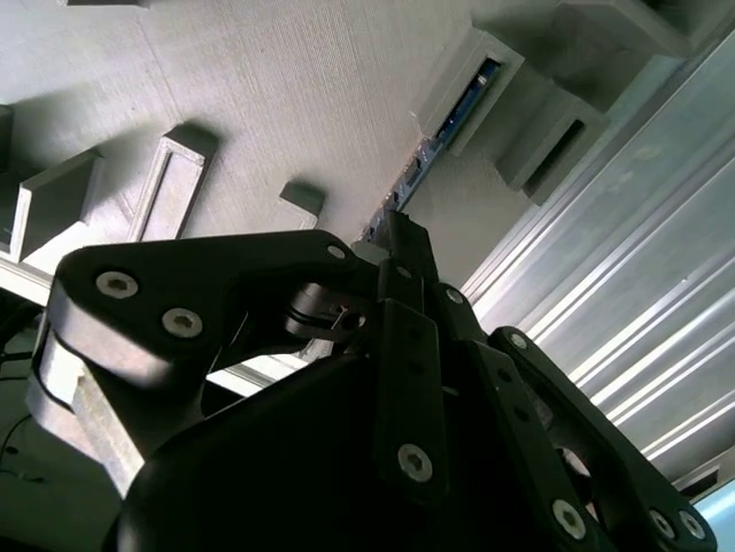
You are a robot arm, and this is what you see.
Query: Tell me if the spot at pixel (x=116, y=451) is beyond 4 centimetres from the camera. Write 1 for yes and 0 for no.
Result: 1
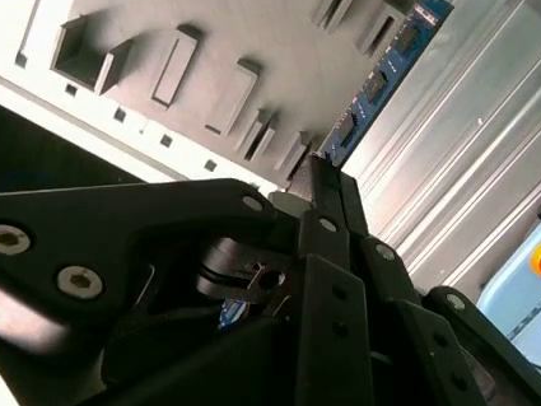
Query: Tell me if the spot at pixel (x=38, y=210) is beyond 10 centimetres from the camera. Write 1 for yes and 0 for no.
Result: 0
